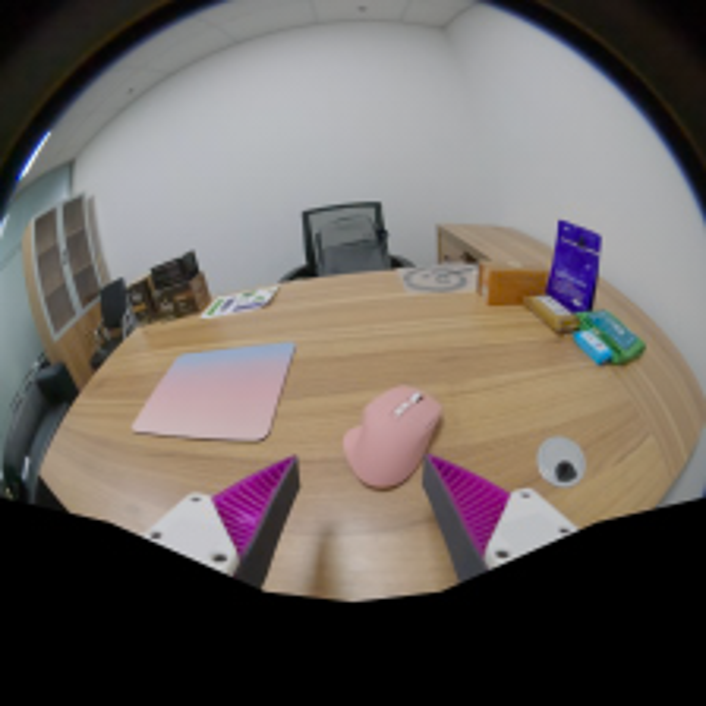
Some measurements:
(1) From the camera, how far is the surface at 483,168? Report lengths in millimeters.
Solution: 1372 mm
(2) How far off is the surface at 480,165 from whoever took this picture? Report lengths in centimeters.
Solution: 136.1 cm
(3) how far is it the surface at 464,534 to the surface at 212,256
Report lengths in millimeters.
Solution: 2132 mm
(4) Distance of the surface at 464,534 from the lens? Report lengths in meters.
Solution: 0.075 m
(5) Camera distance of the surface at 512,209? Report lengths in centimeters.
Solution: 127.6 cm
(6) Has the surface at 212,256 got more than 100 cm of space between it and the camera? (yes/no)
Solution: yes
